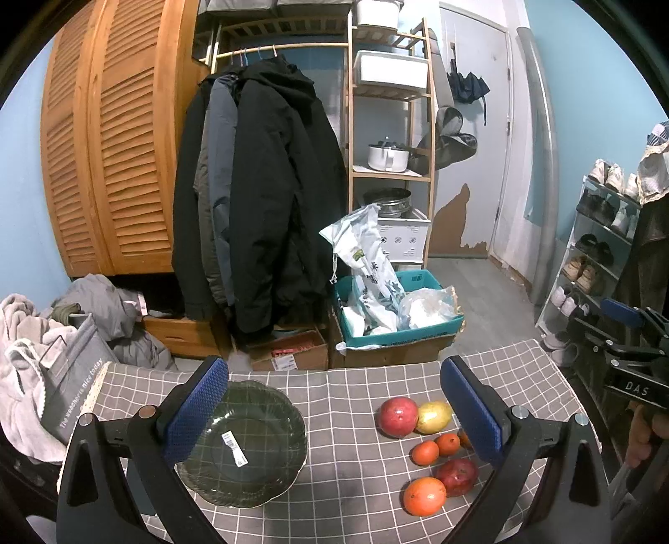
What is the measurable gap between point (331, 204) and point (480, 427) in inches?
27.47

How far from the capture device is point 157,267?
0.72 meters

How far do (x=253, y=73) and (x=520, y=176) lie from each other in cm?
183.0

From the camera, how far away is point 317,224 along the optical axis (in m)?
0.67

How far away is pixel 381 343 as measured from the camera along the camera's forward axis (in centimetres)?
65.2

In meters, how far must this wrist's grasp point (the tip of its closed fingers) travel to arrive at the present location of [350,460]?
0.33

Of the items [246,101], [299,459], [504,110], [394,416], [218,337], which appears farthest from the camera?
[504,110]

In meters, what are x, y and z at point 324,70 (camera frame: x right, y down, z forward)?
(-0.036, -0.893, 0.806)

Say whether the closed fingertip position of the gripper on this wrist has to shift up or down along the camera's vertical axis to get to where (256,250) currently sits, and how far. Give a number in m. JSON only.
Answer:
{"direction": "up", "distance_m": 0.109}

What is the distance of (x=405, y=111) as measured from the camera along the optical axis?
0.91 meters

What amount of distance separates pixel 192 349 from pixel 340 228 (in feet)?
2.52

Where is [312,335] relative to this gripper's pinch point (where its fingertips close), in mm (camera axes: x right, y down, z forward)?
(-76, 159, 794)

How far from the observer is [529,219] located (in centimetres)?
140.6

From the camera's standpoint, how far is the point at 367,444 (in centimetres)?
37.3

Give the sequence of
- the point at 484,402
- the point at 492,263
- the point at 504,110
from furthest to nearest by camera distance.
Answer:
the point at 492,263
the point at 504,110
the point at 484,402

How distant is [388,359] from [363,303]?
178mm

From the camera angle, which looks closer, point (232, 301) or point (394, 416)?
point (394, 416)

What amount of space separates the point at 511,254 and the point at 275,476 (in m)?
2.04

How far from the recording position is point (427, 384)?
1.575ft

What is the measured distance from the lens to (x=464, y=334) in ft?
3.76

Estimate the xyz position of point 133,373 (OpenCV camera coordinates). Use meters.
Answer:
(-0.467, 0.212, 0.439)

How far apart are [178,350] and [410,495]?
3.276 ft

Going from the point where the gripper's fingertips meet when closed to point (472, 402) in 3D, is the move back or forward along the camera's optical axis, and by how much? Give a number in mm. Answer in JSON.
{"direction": "back", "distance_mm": 54}

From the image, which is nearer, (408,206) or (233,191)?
(233,191)

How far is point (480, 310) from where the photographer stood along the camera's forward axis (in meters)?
1.30

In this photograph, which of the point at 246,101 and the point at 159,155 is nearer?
the point at 246,101

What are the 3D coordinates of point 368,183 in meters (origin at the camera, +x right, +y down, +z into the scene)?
(0.154, -0.432, 1.052)
